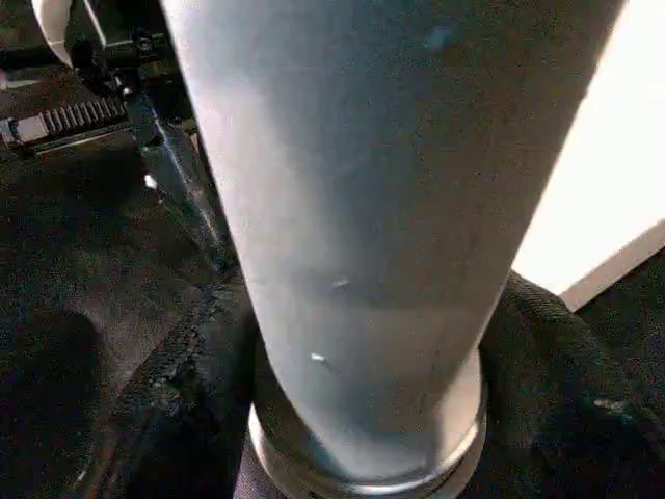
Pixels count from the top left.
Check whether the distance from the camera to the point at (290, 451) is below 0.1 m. yes
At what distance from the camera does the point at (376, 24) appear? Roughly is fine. I'd estimate 0.04 m.
